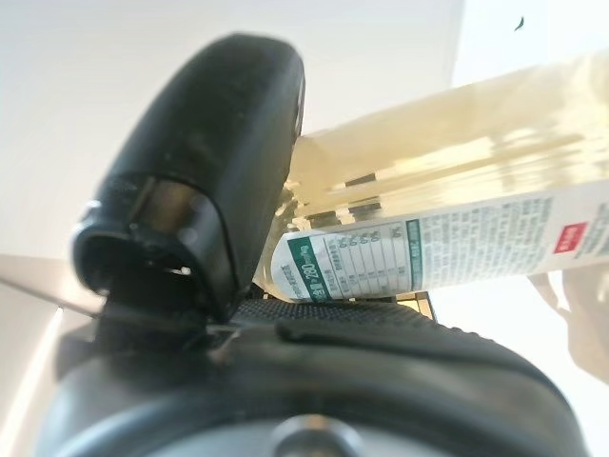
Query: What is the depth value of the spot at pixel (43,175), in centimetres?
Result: 31.1cm.
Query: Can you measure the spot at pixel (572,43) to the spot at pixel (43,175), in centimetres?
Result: 42.6cm.
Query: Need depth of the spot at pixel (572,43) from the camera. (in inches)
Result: 4.5in.
